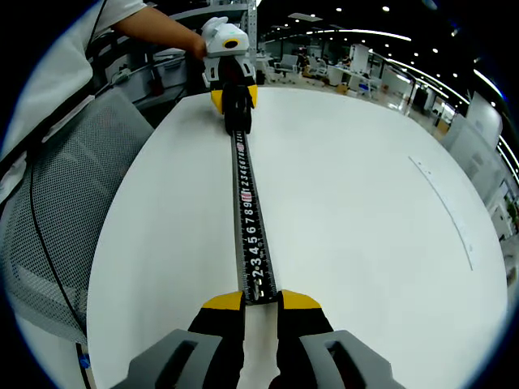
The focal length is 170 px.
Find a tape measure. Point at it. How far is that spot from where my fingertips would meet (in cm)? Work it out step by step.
Where the fingertips would meet: at (267, 284), depth ≈ 12.5 cm
Tape measure: at (253, 255), depth ≈ 14.2 cm
Ahead = object depth - fingertip depth = 14.2 - 12.5 = 1.7 cm
Right of the fingertips ≈ -1.1 cm
Down from the fingertips ≈ -1.9 cm
Straight-line distance = sqrt(ahead^2 + right^2 + down^2) = sqrt(1.7^2 + (-1.1)^2 + (-1.9)^2) = 2.8 cm
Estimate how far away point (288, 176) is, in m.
0.216
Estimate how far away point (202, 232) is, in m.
0.162
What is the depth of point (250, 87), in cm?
27.0
